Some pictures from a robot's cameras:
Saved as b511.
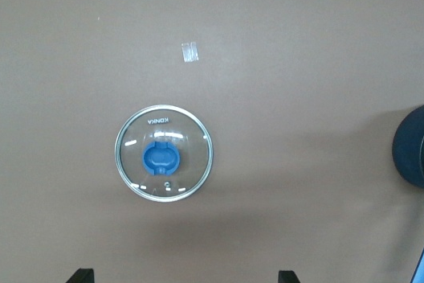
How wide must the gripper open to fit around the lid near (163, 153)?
about 17.0 cm

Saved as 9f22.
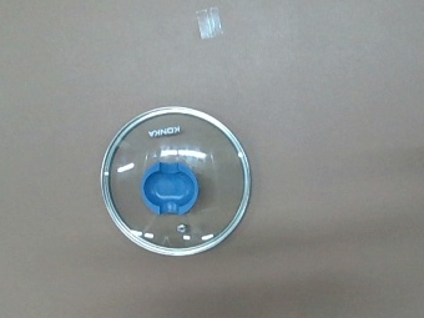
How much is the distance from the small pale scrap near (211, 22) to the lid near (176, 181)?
about 17.9 cm

